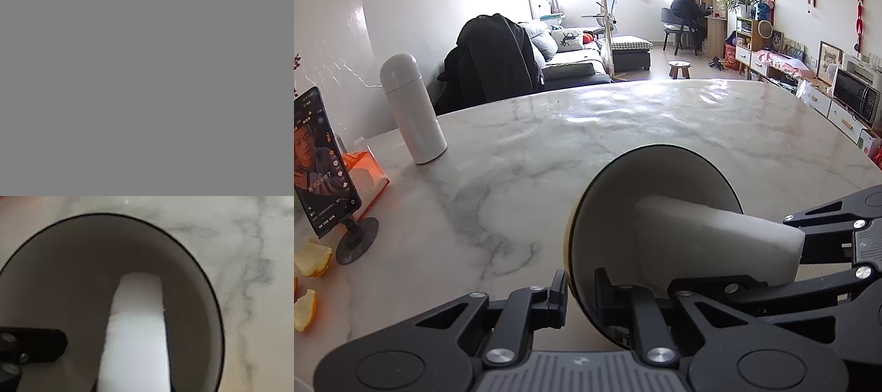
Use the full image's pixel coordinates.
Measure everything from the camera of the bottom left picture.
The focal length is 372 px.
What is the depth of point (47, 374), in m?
0.18
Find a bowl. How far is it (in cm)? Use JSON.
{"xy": [54, 289], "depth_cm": 17.9}
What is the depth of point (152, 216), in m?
0.38
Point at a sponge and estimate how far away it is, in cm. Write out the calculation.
Pixel: (137, 362)
Edges: (97, 380), (169, 380)
Size in pixels = 169 - 97 = 72 px
True size ≈ 1.7 cm
Depth = focal length × true size / size in pixels = 372 × 1.7 / 72 = 8.8 cm
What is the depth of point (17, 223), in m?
0.41
